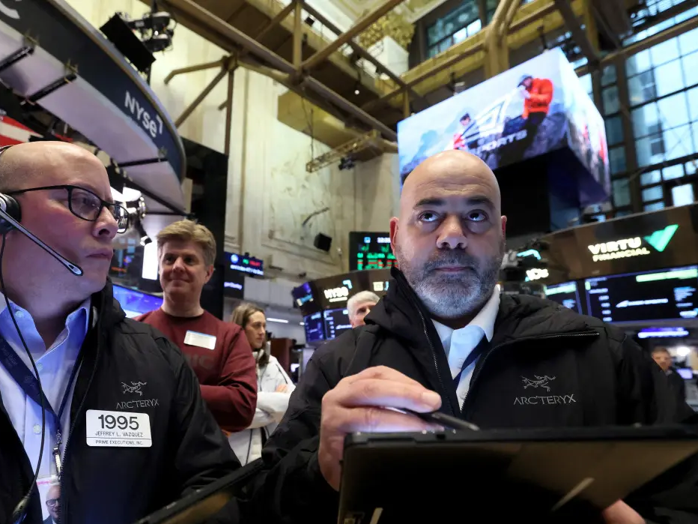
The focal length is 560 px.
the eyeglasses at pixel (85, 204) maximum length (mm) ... 181
